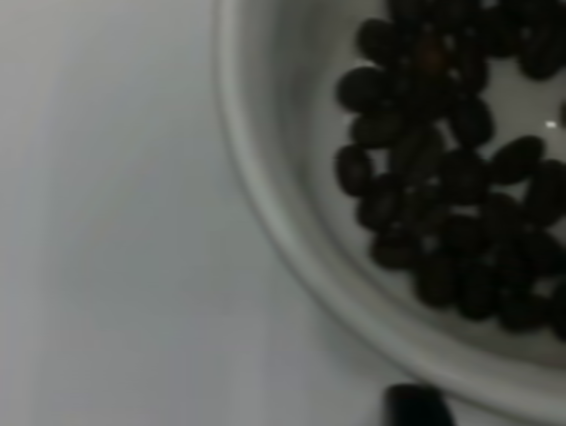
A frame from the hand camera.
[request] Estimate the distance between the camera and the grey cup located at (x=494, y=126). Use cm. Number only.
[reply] 19.7
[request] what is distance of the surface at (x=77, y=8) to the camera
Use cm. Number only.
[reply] 22.0
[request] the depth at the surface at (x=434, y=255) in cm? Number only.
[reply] 19.6
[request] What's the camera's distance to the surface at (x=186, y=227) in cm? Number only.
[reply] 21.0
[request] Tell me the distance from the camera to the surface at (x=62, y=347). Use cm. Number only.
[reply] 21.6
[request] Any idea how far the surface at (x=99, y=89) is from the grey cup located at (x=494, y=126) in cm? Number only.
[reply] 9.1
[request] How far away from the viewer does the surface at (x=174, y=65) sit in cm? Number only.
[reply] 21.3
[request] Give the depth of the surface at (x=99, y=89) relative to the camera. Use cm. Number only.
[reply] 21.7
